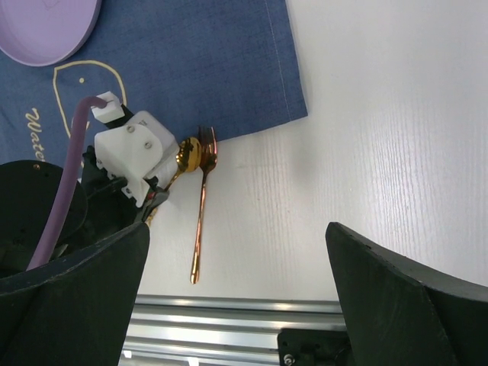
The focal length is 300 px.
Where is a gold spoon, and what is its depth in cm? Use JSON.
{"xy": [188, 158], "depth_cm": 36.7}
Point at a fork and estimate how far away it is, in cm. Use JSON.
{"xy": [206, 133], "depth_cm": 36.7}
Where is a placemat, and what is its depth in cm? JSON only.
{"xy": [194, 62], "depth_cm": 35.8}
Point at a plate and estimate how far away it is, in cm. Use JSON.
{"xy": [43, 32], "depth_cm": 40.9}
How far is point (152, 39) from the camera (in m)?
0.368
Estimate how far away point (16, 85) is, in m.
0.437
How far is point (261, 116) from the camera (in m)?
0.347
